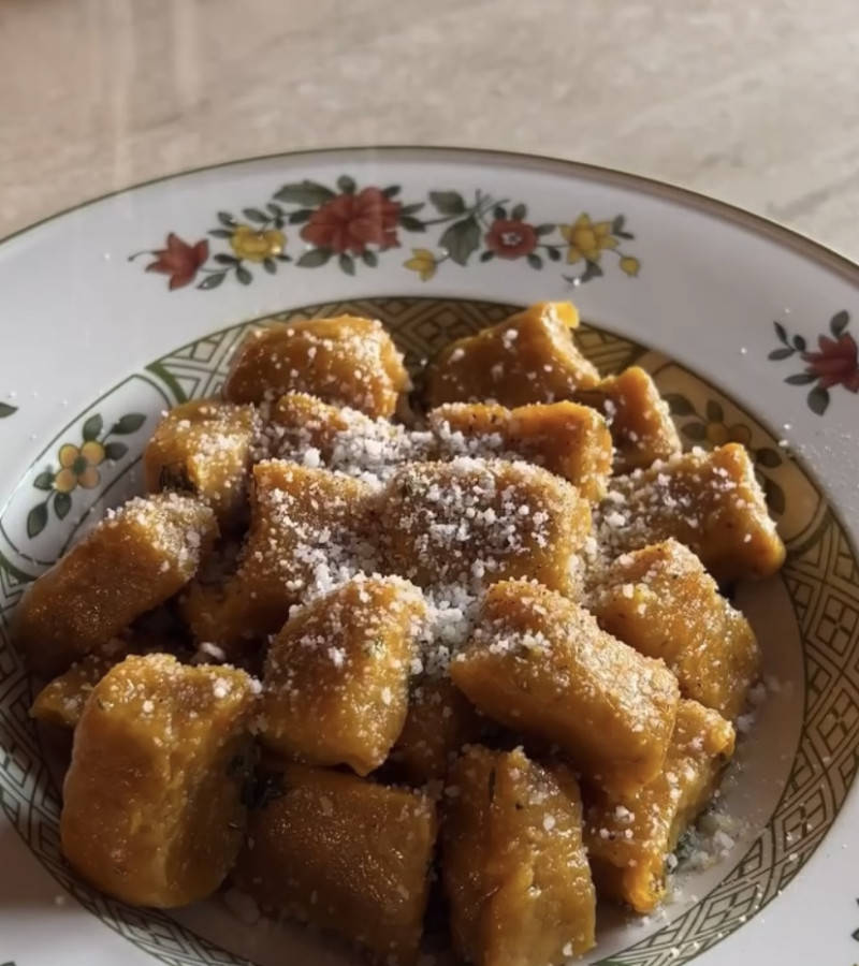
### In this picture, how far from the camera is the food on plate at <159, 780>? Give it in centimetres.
29.2 centimeters

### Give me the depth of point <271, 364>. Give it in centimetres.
35.1 centimeters

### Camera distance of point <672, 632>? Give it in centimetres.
31.7 centimeters

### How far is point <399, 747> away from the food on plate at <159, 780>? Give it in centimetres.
4.0 centimeters

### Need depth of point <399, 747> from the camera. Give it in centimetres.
30.6 centimeters

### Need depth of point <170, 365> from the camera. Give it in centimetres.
36.8 centimeters

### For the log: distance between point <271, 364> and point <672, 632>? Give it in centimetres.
9.3 centimeters

